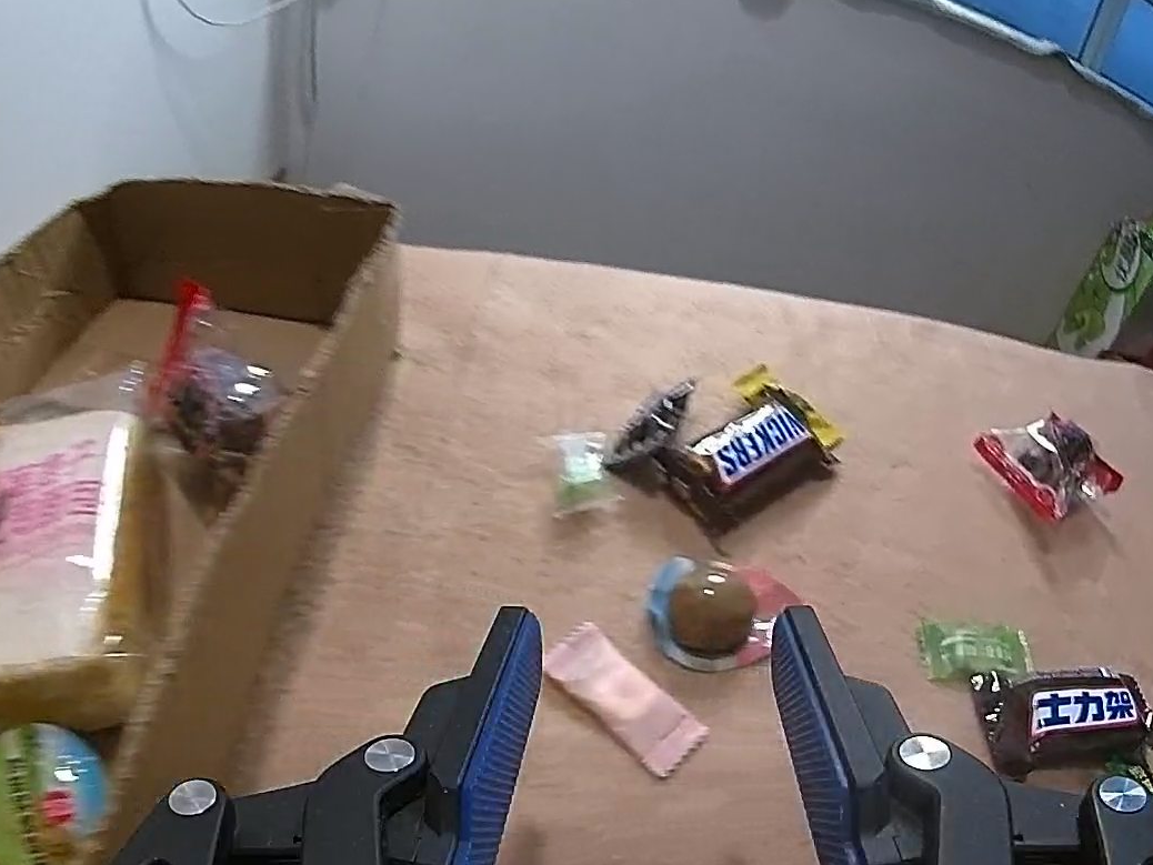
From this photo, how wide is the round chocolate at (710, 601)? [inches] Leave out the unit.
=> 1.1
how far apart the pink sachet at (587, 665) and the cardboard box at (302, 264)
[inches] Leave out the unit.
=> 7.8
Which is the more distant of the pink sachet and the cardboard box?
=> cardboard box
